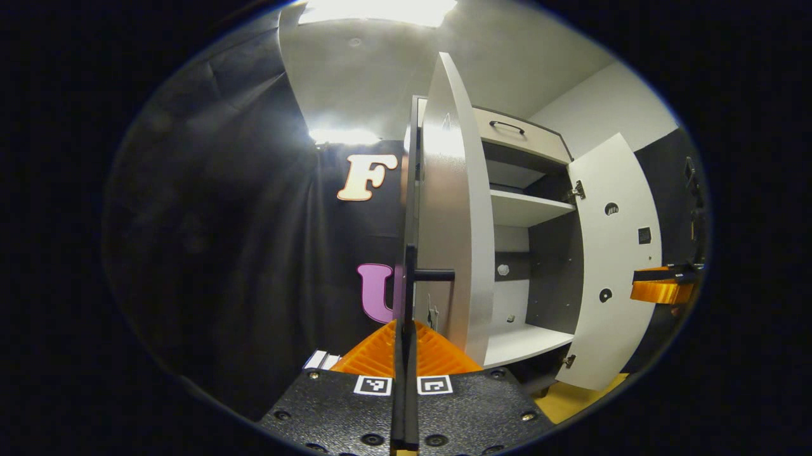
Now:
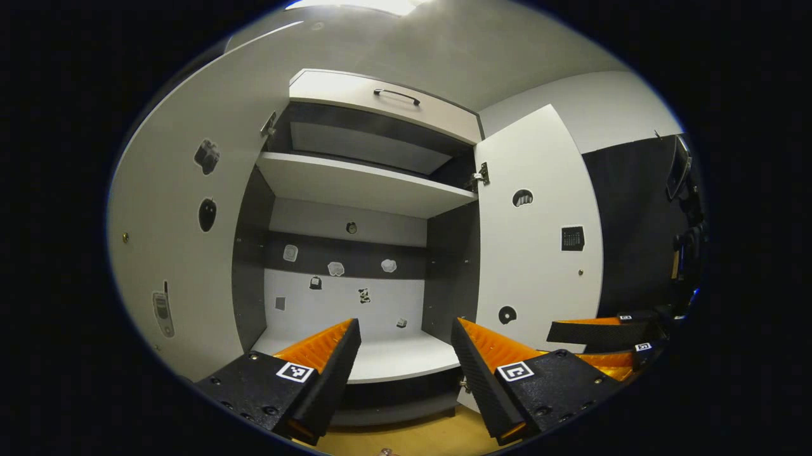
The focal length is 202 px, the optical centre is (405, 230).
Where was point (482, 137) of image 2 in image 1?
[570, 156]
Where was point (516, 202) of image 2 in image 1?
[607, 212]
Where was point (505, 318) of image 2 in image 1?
[604, 297]
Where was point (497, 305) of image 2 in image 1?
[598, 289]
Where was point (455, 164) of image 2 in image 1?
[548, 179]
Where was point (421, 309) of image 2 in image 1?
[526, 305]
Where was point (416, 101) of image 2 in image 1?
[521, 131]
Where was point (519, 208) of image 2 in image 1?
[610, 216]
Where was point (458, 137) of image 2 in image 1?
[554, 159]
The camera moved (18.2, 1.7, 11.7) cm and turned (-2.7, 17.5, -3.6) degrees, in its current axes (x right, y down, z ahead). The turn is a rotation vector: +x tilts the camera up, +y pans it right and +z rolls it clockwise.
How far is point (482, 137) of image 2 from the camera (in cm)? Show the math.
Match in image 1: (570, 156)
Lens distortion: too large to triangulate
Depth ~ 47.5 cm
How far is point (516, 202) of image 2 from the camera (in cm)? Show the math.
Match in image 1: (607, 212)
Lens distortion: too large to triangulate
Depth ~ 33.0 cm
